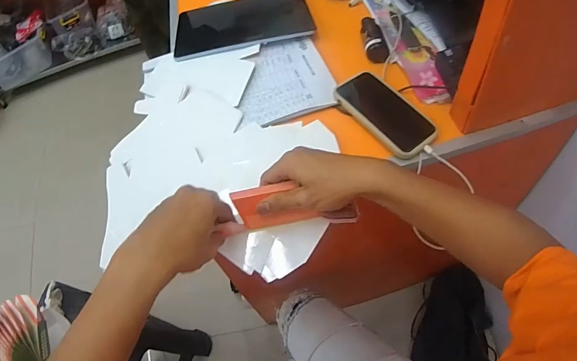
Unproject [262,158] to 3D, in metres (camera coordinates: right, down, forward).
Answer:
(-0.035, -0.029, 0.515)

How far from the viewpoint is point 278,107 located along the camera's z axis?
0.549 metres

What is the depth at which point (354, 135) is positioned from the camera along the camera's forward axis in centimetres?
51.6

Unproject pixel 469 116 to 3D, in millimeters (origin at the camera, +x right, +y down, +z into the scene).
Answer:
(249, -82, 480)

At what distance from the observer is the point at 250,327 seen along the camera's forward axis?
1.188m

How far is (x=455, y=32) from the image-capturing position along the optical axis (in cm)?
52.2

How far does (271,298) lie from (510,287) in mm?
571

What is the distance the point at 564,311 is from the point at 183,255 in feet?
1.139

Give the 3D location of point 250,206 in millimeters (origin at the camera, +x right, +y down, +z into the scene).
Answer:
(-43, 30, 443)

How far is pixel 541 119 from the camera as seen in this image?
0.528m

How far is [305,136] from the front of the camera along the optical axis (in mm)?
521

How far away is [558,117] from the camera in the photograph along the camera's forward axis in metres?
0.537

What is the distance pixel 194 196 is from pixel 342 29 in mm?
431

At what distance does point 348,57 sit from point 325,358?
0.519 metres

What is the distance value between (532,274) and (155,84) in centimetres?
59.1

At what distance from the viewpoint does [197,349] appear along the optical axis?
3.580 ft

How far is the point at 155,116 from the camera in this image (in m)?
0.553
